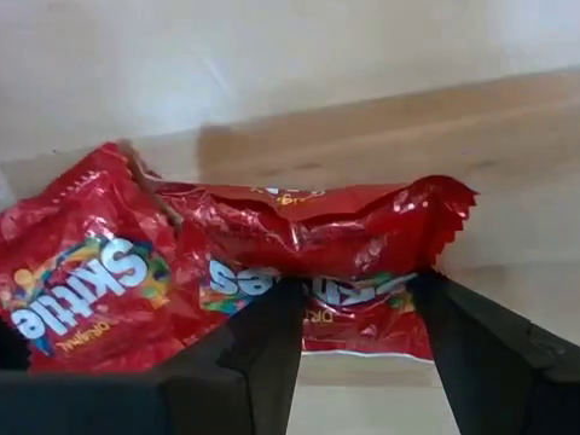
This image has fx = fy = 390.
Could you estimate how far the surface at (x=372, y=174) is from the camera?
It's roughly 3.7 inches from the lens.

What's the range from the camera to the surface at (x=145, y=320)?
Roughly 4.9 inches.

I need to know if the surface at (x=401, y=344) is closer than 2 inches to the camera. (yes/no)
No

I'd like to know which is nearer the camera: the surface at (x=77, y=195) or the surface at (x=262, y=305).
The surface at (x=262, y=305) is nearer.

